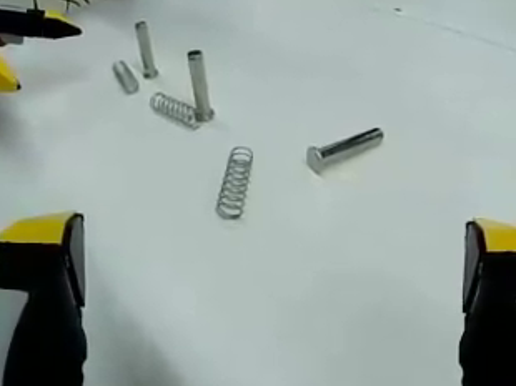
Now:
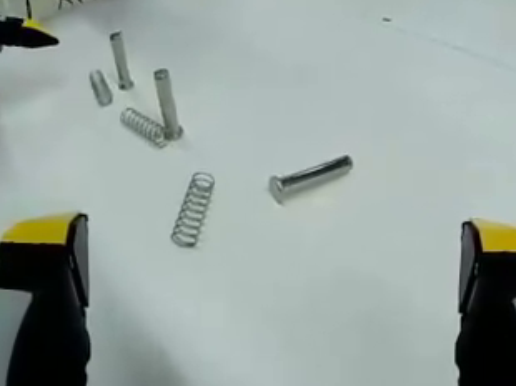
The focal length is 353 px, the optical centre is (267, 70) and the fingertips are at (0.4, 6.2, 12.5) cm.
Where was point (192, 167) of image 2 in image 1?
[229, 143]
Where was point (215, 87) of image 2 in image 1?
[240, 72]
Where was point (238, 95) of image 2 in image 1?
[264, 79]
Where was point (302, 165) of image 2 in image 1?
[334, 138]
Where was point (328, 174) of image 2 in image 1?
[363, 145]
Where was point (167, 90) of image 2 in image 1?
[200, 71]
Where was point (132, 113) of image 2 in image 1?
[162, 98]
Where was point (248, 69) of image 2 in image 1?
[271, 55]
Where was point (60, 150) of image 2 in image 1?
[89, 137]
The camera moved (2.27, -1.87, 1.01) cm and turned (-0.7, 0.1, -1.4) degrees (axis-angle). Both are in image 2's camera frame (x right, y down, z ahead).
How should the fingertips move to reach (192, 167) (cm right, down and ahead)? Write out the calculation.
Same point in image 1: (229, 143)
Lens distortion: too large to triangulate
Estimated depth ~ 24.3 cm
Right of the camera ~ -5.4 cm
Down from the camera ~ 7.0 cm
Offset = (right, down, depth) - fingertips = (-5.4, 7.0, 24.3) - (0.4, 6.2, 12.5) = (-5.8, 0.8, 11.8) cm
Between the fingers? no
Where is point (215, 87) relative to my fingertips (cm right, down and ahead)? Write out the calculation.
Same point in image 1: (240, 72)
Lens distortion: small
Corrected for the turn = (240, 72) rotated by (0.7, -0.1, 1.4) degrees = (239, 67)
Disparity in x = 239 - 215 = 24 px
Pixels from centre = 239 - 267 = -28 px
Depth = (focal length * move right - pixels from centre * move ahead) / disparity = (353 * 2.27 - (-28) * 1.01) / 24 = (801.31 - (-28.28)) / 24 = 829.59 / 24 = 34.6 cm
Right of the camera = (x - centre x) * depth / focal length = (215 - 267) * 34.6 / 353 = -5.1 cm
Down from the camera = (y - centre y) * depth / focal length = (87 - 70) * 34.6 / 353 = 1.7 cm
Offset = (right, down, depth) - fingertips = (-5.1, 1.7, 34.6) - (0.4, 6.2, 12.5) = (-5.5, -4.5, 22.1) cm
Between the fingers? no
